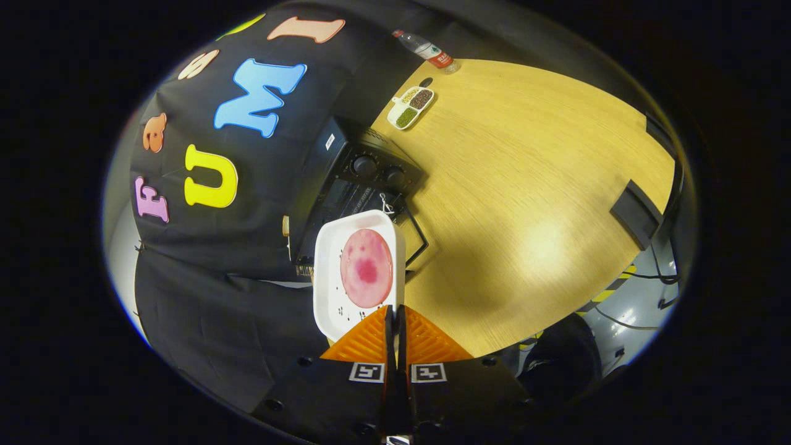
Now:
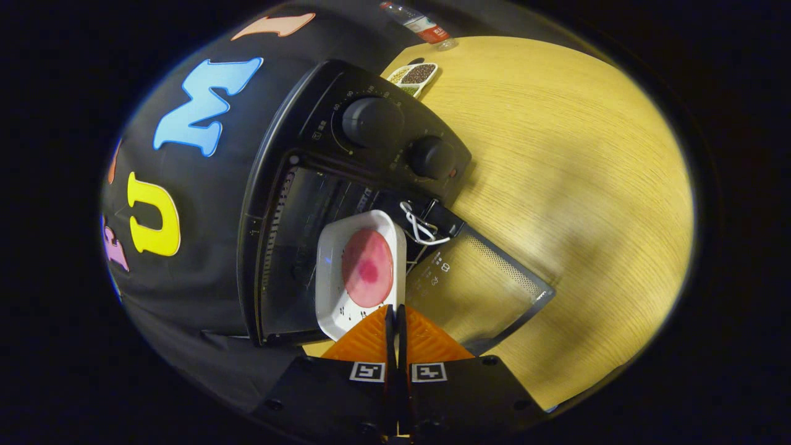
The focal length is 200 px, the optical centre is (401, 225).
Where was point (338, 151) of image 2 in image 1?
[352, 176]
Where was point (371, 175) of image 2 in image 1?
[367, 183]
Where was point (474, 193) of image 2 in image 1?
[423, 192]
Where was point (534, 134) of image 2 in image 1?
[460, 163]
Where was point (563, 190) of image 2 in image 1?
[457, 198]
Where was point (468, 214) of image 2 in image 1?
[417, 203]
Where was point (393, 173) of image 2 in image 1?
[376, 182]
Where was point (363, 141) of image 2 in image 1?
[360, 174]
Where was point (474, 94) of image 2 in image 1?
[447, 125]
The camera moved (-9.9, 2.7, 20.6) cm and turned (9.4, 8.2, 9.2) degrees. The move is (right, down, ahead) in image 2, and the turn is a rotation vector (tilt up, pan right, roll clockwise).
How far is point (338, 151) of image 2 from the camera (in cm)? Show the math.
Match in image 1: (352, 176)
Lens distortion: too large to triangulate
Depth ≈ 10.7 cm
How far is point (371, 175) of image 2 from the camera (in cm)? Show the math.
Match in image 1: (367, 183)
Lens distortion: too large to triangulate
Depth ≈ 13.5 cm
